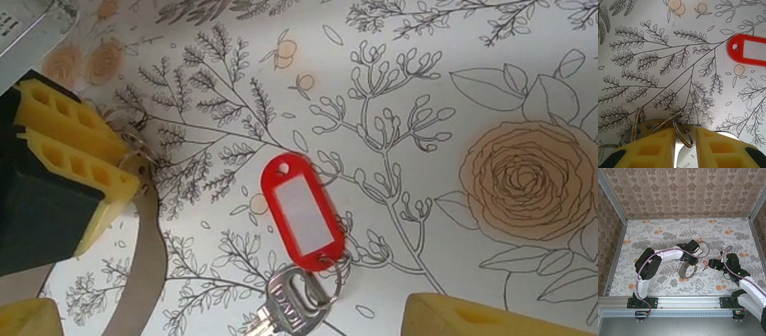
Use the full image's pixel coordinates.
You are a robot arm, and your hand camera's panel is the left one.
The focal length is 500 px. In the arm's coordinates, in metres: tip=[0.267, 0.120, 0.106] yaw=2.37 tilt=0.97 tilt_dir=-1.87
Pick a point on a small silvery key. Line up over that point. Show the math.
Small silvery key: at (279, 322)
Going straight down, the gripper lands at: (383, 322)
Gap right in the image ≈ -0.040 m
Gap up in the image ≈ 0.001 m
Image right, in the arm's axes = (cos(yaw), sin(yaw)) = (cos(2.37), sin(2.37)) = (-0.717, 0.697)
Image up, in the arm's axes = (-sin(yaw), cos(yaw)) = (-0.697, -0.717)
Move = gap right × image right + gap up × image up = -0.040 × (-0.717, 0.697) + 0.001 × (-0.697, -0.717) = (0.028, -0.029) m
New position = tip + move = (0.267, 0.120) + (0.028, -0.029) = (0.295, 0.091) m
Distance to move = √(0.028² + (-0.029)²) = 0.040 m
Lined up to begin with (within 0.02 m)? 0.040 ≥ 0.02, so no
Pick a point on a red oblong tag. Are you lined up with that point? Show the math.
Red oblong tag: at (305, 213)
Going straight down, the gripper lands at: (383, 322)
Gap right in the image ≈ -0.024 m
Gap up in the image ≈ 0.039 m
Image right, in the arm's axes = (cos(yaw), sin(yaw)) = (cos(2.37), sin(2.37)) = (-0.717, 0.697)
Image up, in the arm's axes = (-sin(yaw), cos(yaw)) = (-0.697, -0.717)
Move = gap right × image right + gap up × image up = -0.024 × (-0.717, 0.697) + 0.039 × (-0.697, -0.717) = (-0.010, -0.045) m
New position = tip + move = (0.267, 0.120) + (-0.010, -0.045) = (0.257, 0.075) m
Distance to move = √((-0.010)² + (-0.045)²) = 0.046 m
Lined up (within 0.02 m)? 0.046 ≥ 0.02, so no
